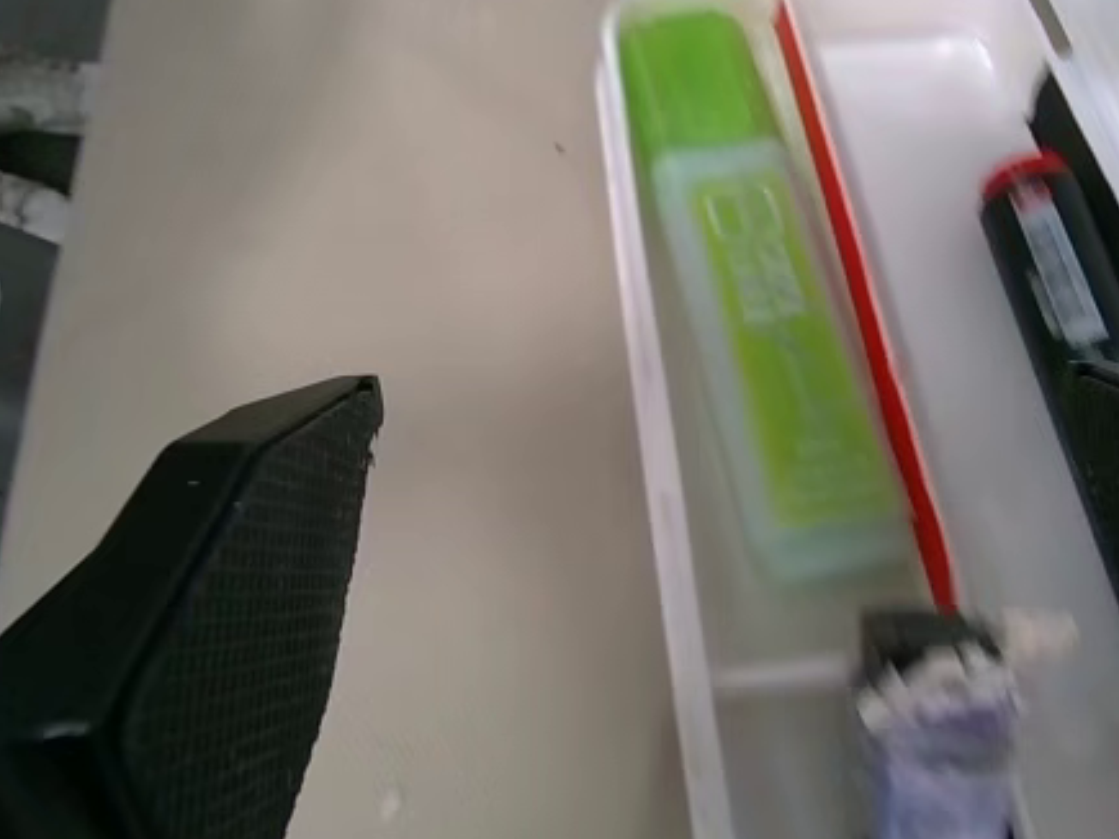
**Question:** is the green highlighter at <791, 395> thinner than 1 cm across
1. No 2. Yes
**Answer:** 1.

